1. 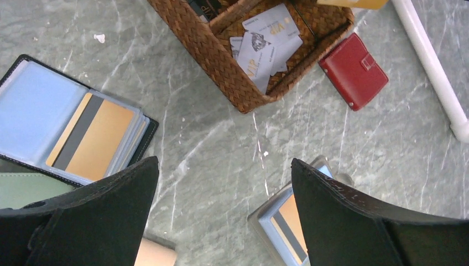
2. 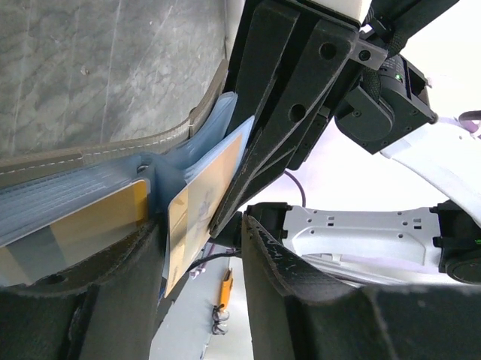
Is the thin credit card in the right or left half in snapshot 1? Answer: left
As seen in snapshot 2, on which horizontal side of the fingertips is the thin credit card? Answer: left
